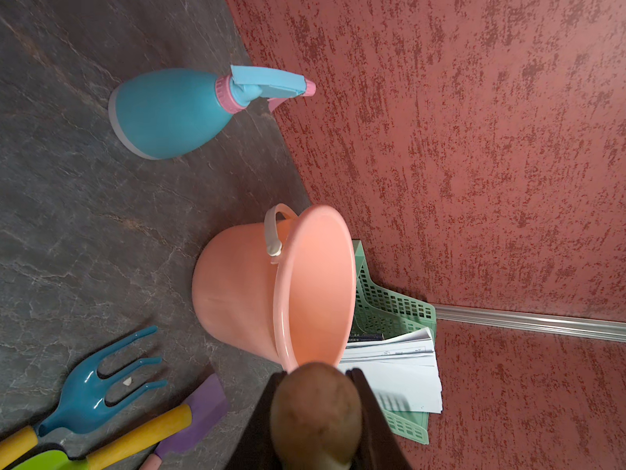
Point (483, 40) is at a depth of 37 cm.
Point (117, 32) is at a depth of 29 cm.
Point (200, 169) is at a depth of 39 cm.
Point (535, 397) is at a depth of 64 cm.
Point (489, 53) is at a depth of 38 cm.
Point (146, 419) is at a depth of 33 cm.
